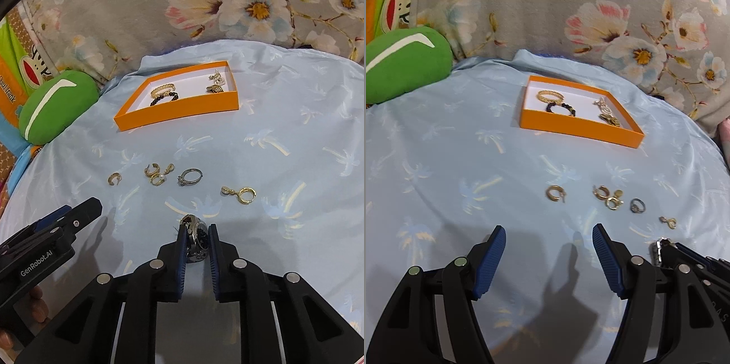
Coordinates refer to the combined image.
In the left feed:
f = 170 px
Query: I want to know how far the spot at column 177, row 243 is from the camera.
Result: Roughly 3.8 inches.
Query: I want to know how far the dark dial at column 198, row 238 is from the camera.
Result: Roughly 4.7 inches.
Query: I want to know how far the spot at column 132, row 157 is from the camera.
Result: Roughly 9.0 inches.
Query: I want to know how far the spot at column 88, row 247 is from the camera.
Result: Roughly 6.1 inches.
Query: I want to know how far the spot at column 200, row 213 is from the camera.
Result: Roughly 5.7 inches.
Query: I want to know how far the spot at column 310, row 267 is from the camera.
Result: Roughly 3.4 inches.
